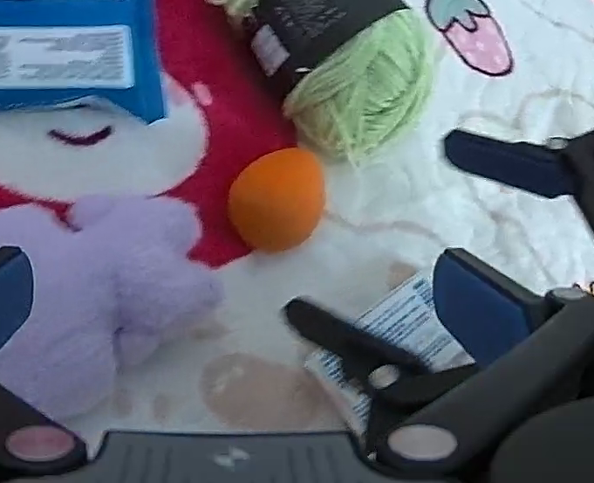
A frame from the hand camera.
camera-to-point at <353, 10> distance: 267 mm
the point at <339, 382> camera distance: 259 mm
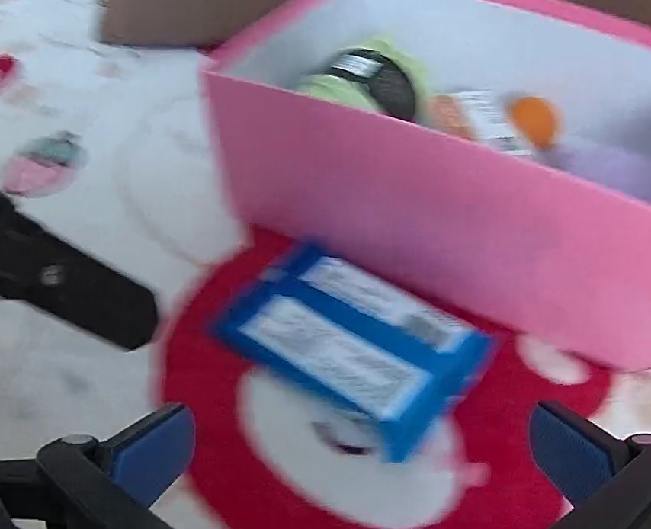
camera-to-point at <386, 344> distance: 251 mm
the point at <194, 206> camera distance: 351 mm
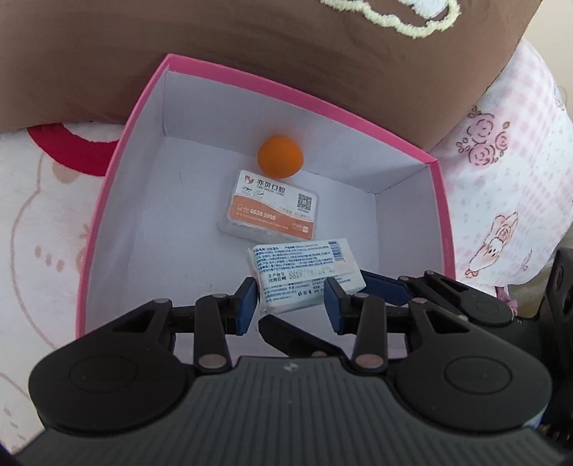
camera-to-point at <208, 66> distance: 166 mm
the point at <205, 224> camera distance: 232 mm
